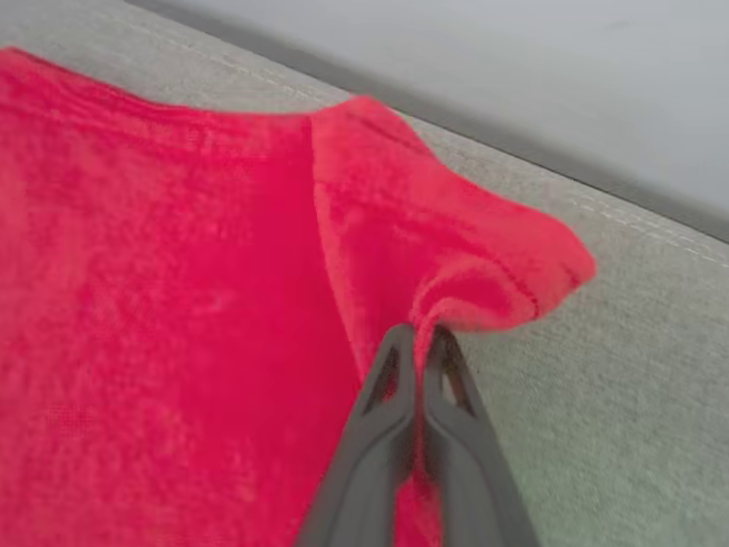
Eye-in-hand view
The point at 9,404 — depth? 14.3 cm.
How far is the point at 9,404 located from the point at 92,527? 4.2 cm.
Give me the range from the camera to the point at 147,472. 13.3 cm.
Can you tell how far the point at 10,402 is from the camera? 14.3 cm.
